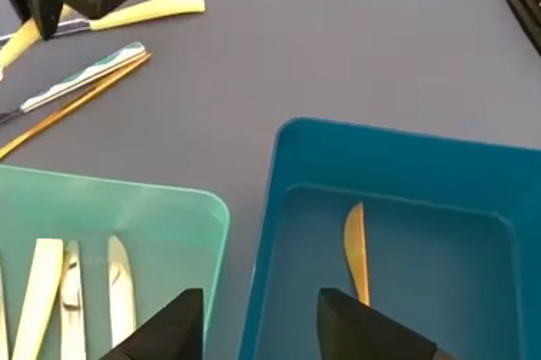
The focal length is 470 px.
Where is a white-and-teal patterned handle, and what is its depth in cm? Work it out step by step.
Location: (133, 49)
Opposite edges: (23, 109), (143, 45)
Size in the image = √((143 − 23)² + (109 − 45)²) = 136 px
True size ≈ 11.8 cm
Distance = focal length × true size / size in the image = 470 × 11.8 / 136 = 40.8 cm
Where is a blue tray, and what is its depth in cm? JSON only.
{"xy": [480, 216], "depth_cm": 33.0}
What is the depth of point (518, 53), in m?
0.404
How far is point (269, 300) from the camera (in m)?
0.310
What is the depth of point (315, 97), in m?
0.390
